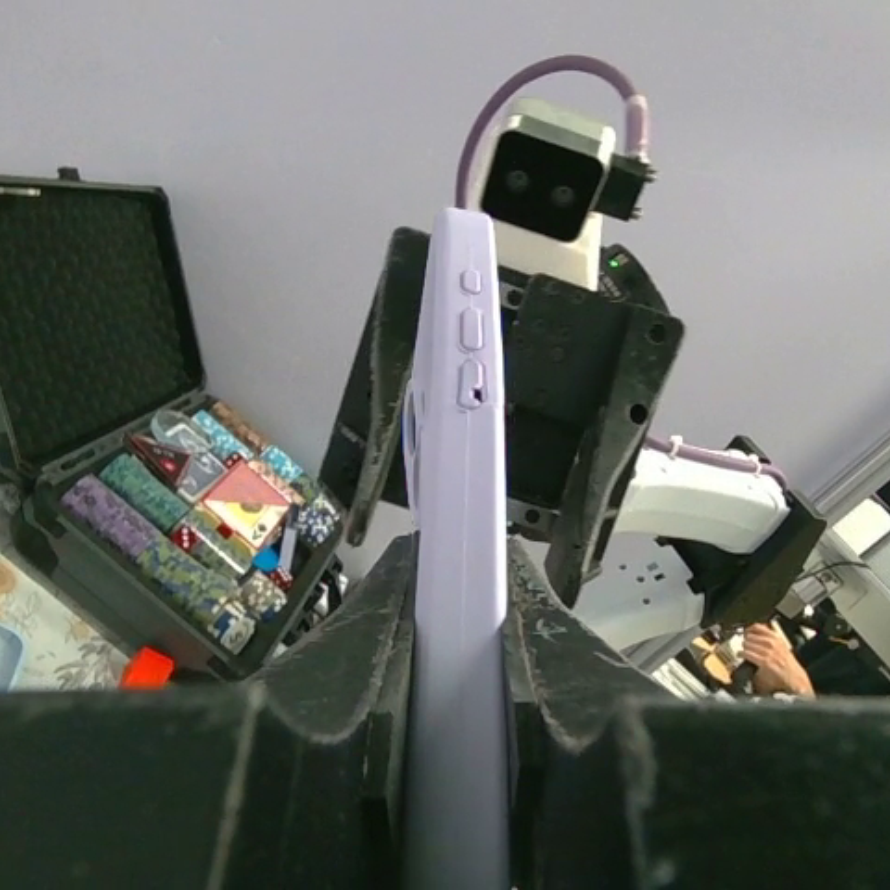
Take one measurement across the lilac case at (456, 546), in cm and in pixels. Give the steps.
Real size ≈ 1.2 cm
Edge pixels: (420, 547), (505, 546)
Size in pixels = sqrt((505 - 420)^2 + (547 - 546)^2) = 85 px
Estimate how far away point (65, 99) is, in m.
0.787
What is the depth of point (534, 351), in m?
0.304
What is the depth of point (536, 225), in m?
0.316
